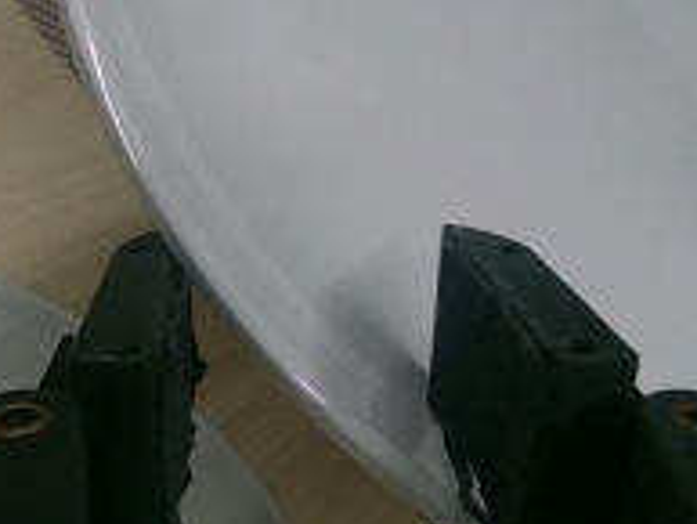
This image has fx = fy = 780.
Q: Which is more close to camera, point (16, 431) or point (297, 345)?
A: point (16, 431)
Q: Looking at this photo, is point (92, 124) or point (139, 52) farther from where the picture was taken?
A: point (92, 124)
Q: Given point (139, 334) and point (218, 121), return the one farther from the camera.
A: point (218, 121)
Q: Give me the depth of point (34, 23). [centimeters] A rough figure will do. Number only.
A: 22
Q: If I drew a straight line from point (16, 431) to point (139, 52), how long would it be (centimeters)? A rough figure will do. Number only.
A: 5
